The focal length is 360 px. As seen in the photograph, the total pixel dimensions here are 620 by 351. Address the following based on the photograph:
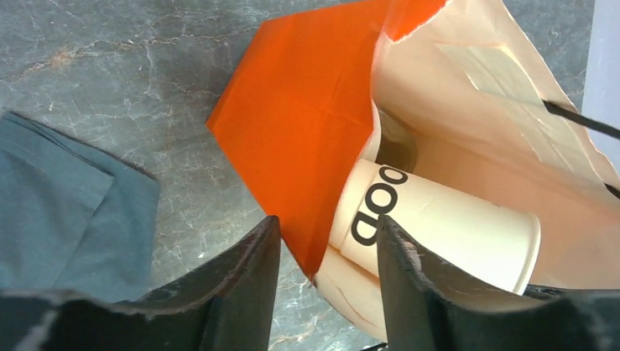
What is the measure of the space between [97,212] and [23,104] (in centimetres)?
9.5

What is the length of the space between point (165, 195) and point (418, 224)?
0.831ft

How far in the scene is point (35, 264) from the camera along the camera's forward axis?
26.6cm

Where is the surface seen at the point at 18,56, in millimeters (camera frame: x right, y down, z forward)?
(-213, -87, 276)

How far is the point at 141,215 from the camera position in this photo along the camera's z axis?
0.319 meters

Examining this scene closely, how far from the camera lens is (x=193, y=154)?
34.4cm

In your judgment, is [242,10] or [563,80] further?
[563,80]

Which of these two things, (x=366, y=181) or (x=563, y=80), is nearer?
(x=366, y=181)

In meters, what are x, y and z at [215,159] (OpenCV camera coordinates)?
(-0.090, -0.015, 0.354)

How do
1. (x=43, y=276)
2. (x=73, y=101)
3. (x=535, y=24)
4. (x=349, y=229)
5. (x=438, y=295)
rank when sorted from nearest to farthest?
(x=438, y=295) < (x=349, y=229) < (x=43, y=276) < (x=73, y=101) < (x=535, y=24)

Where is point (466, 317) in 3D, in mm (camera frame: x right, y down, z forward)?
(22, 20, 50)

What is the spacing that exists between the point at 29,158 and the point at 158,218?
0.105 metres

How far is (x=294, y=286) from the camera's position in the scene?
414 millimetres

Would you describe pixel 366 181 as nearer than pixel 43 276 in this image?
Yes

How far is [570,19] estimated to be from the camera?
62.4 cm

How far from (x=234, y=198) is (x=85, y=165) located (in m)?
0.128

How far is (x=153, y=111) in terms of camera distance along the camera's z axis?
0.324m

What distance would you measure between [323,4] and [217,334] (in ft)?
1.260

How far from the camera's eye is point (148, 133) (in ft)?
1.062

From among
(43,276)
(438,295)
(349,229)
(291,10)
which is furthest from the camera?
(291,10)

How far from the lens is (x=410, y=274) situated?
0.086 m

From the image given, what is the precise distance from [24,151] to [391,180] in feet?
0.873

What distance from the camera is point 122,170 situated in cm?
30.9
